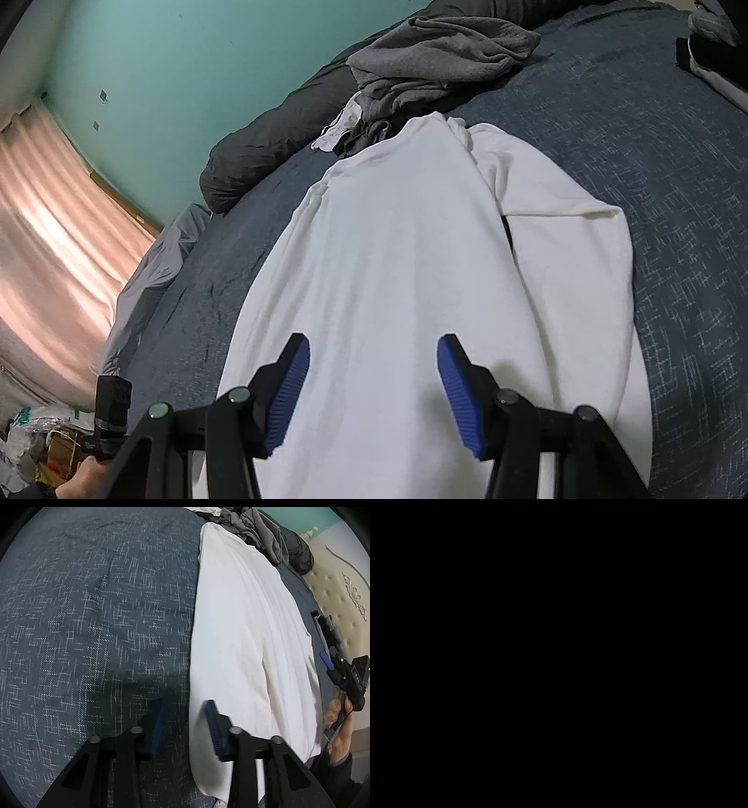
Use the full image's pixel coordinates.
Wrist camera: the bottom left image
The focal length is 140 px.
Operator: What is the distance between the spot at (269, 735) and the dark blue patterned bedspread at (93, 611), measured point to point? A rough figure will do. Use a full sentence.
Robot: Taking depth into account, the spot at (269, 735) and the dark blue patterned bedspread at (93, 611) are 0.19 metres apart.
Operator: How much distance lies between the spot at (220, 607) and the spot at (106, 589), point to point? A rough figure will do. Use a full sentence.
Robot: The direct distance between the spot at (220, 607) and the spot at (106, 589) works out to 0.10 metres.
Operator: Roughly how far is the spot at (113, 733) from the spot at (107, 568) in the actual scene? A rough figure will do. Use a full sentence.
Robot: The spot at (113, 733) and the spot at (107, 568) sit about 0.13 metres from each other.
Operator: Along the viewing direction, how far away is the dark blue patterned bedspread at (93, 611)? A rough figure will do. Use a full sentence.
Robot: The dark blue patterned bedspread at (93, 611) lies at roughly 0.08 metres from the camera.
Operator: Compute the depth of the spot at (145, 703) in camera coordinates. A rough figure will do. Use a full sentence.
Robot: The spot at (145, 703) lies at roughly 0.09 metres from the camera.
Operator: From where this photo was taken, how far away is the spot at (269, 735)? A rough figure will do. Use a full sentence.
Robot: The range from the camera to the spot at (269, 735) is 0.11 metres.
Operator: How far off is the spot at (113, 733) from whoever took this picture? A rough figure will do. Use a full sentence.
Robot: The estimated depth of the spot at (113, 733) from the camera is 0.07 metres.
